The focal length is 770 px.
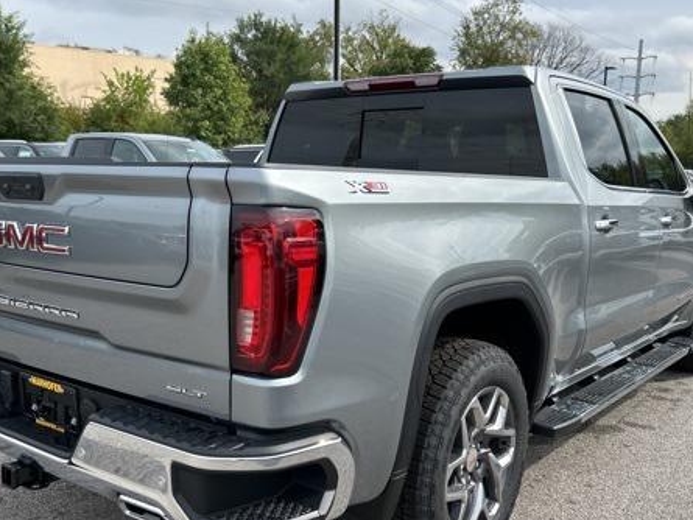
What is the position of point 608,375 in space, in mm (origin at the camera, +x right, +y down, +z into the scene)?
(1413, 629, 4209)

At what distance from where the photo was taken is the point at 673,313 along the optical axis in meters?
5.12

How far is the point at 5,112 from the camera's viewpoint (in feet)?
102

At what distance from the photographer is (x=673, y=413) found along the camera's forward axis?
493 cm

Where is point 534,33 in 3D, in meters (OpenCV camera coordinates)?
(11.59, -13.93, 48.84)

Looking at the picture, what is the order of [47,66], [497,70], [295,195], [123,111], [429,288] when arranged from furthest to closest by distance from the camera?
1. [47,66]
2. [123,111]
3. [497,70]
4. [429,288]
5. [295,195]

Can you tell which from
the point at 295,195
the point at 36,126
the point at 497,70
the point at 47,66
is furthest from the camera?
the point at 47,66

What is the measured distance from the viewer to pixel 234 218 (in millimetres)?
2077

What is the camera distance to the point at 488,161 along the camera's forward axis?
12.0 feet

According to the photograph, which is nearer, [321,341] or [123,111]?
[321,341]

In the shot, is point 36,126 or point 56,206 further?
point 36,126

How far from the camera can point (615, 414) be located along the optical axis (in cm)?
488

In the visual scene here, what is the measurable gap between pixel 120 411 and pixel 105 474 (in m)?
0.19

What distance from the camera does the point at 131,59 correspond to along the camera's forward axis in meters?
74.5

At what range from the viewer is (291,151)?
4283mm

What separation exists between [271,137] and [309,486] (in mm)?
2563

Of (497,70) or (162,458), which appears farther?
(497,70)

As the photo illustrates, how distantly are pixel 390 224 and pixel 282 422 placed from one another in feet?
2.25

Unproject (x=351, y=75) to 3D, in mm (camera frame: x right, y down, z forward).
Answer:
(318, -13430, 57223)

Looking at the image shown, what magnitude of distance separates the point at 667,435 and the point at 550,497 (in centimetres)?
129

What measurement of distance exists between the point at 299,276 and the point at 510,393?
1.27 meters

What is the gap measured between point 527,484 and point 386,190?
2016 mm

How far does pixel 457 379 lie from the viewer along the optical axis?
2673mm
